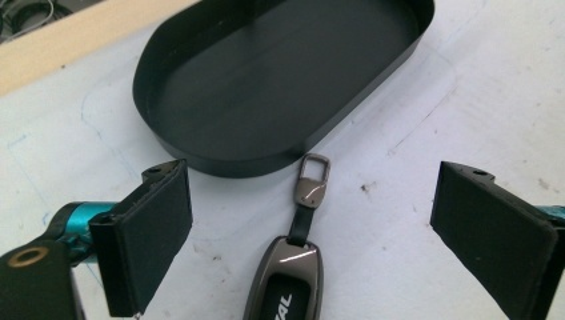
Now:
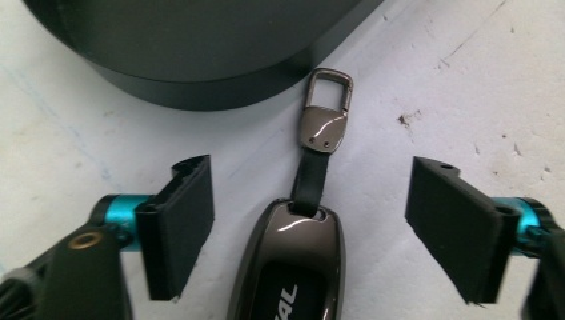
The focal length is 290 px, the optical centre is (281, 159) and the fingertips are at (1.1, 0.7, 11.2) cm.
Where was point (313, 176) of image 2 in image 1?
[303, 222]
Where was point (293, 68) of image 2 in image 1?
[291, 153]
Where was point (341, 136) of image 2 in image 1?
[322, 197]
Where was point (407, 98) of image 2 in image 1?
[367, 173]
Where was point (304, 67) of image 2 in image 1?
[299, 152]
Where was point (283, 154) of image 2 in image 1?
[283, 208]
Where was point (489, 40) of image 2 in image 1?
[421, 138]
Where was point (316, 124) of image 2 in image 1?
[307, 189]
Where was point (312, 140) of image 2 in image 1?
[303, 199]
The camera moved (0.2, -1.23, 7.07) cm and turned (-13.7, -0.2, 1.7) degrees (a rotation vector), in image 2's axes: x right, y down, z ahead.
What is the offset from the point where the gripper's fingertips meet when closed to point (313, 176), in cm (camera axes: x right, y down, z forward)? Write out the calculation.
In image 1: (303, 222)
Lens distortion: small
Corrected for the turn = (303, 222) rotated by (13.7, 0.2, -1.7) degrees = (304, 151)
Shift in y = 151 − 176 = -25 px
Pixels from centre = 151 − 159 = -8 px
Depth = (focal length × move down − pixels from centre × move ahead) ÷ shift = (290 × (-1.23) − (-8) × 7.07) ÷ (-25) = (-356.7 − (-56.56)) ÷ (-25) = -300.14 ÷ (-25) = 12.0 cm
Right of the camera = (x − centre x) × depth ÷ focal length = (313 − 281) × 12.0 ÷ 290 = 1.3 cm
Down from the camera = (y − centre y) × depth ÷ focal length = (176 − 159) × 12.0 ÷ 290 = 0.7 cm
Offset = (right, down, depth) − fingertips = (1.3, 0.7, 12.0) − (1.1, 0.7, 11.2) = (0.2, 0.0, 0.8) cm
Would closing now pinch that exact spot? maybe
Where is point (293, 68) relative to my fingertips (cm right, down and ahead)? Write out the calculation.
In image 1: (291, 153)
Lens distortion: small
Corrected for the turn = (291, 153) rotated by (13.7, 0.2, -1.7) degrees = (291, 82)
Shift in y = 82 − 68 = 14 px
Pixels from centre = 82 − 159 = -77 px
Depth = (focal length × move down − pixels from centre × move ahead) ÷ shift = (290 × (-1.23) − (-77) × 7.07) ÷ 14 = (-356.7 − (-544.39)) ÷ 14 = 187.69 ÷ 14 = 13.4 cm
Right of the camera = (x − centre x) × depth ÷ focal length = (293 − 281) × 13.4 ÷ 290 = 0.6 cm
Down from the camera = (y − centre y) × depth ÷ focal length = (68 − 159) × 13.4 ÷ 290 = -4.2 cm
Offset = (right, down, depth) − fingertips = (0.6, -4.2, 13.4) − (1.1, 0.7, 11.2) = (-0.5, -4.9, 2.2) cm
Would closing now pinch that exact spot? no
